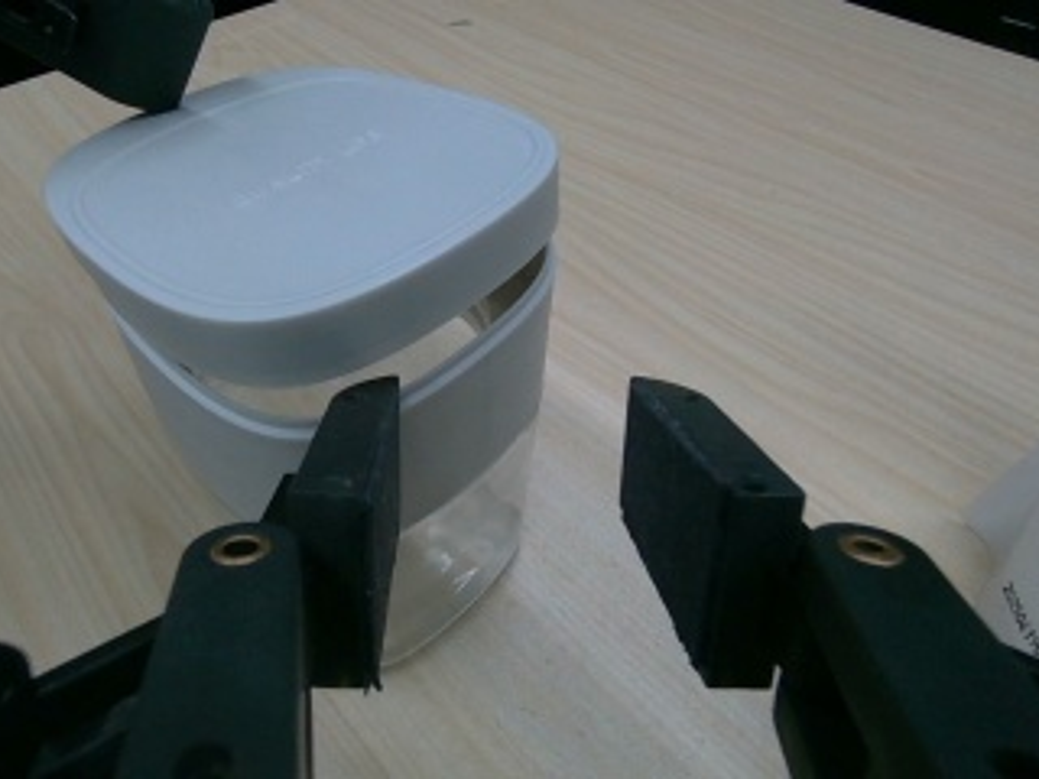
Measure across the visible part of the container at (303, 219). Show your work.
Actual size ≈ 13.6 cm
Edge pixels: (249, 79), (509, 561)
Size in the image = √((509 − 249)² + (561 − 79)²) = 548 px
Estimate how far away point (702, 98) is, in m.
0.38
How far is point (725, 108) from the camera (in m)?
0.37
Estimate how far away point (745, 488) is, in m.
0.07
